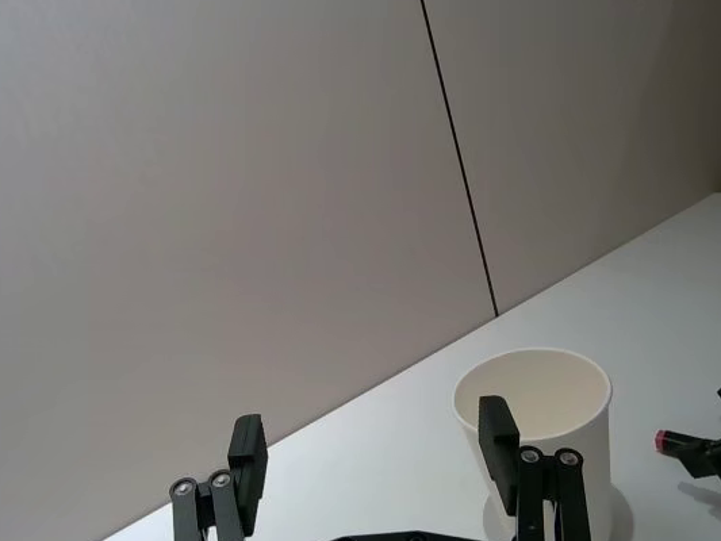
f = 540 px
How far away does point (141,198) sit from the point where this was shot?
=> Approx. 42.0cm
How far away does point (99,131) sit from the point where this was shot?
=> Approx. 39.7cm
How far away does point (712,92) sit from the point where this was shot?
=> Approx. 72.9cm
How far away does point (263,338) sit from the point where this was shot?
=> Approx. 48.9cm
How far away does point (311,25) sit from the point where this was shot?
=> Approx. 46.2cm
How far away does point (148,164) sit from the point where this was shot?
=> Approx. 41.8cm
